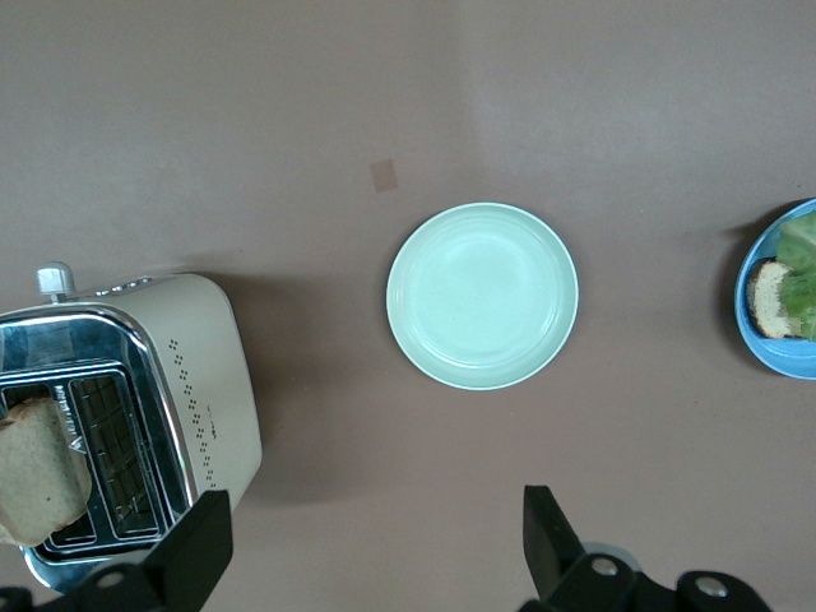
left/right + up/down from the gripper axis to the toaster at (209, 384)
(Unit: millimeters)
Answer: 169 to the left; 26 down
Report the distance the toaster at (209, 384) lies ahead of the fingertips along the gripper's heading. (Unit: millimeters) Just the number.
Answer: 270
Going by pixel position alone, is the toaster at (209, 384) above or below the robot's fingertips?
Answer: above
